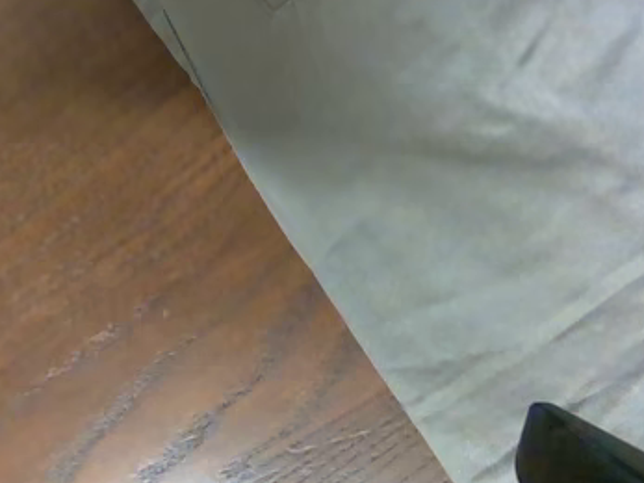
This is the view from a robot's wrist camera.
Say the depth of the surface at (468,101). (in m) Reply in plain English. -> Depth: 0.20 metres.
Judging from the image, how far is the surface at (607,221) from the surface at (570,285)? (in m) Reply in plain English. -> Estimated: 0.02 metres.
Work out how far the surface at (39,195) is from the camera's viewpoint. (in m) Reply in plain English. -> It's 0.20 metres away.
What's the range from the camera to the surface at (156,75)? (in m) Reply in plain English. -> The camera is 0.20 metres from the surface at (156,75).
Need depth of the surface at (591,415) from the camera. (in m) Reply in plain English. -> It's about 0.20 metres away.
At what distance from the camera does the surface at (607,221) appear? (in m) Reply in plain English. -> I'd estimate 0.20 metres.
